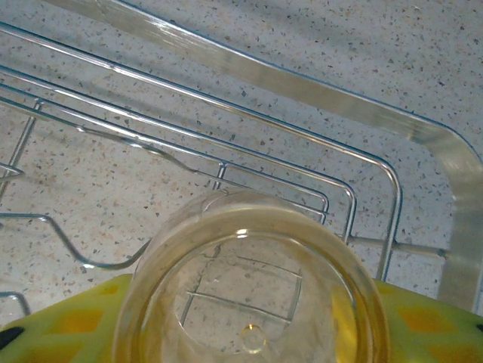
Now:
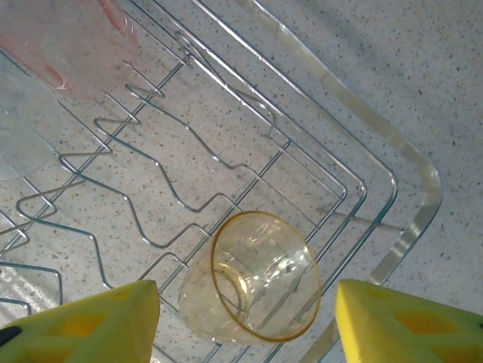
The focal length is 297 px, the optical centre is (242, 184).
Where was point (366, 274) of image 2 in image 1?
hidden
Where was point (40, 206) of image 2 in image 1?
out of view
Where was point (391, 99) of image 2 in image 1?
[408, 103]
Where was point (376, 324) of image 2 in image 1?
on the gripper
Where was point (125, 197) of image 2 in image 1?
hidden
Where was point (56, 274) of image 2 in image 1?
out of view
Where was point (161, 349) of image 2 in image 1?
out of view
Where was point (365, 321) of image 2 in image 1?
on the gripper
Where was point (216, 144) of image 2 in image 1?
hidden
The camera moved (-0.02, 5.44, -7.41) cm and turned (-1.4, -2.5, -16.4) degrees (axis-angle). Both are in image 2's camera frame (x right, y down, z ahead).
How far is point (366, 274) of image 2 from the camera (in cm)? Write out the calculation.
Same point in image 1: hidden, so can't triangulate
Depth ≈ 26.3 cm
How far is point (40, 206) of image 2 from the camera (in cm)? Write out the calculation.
Same point in image 1: out of view, so can't triangulate
Depth ≈ 24.9 cm
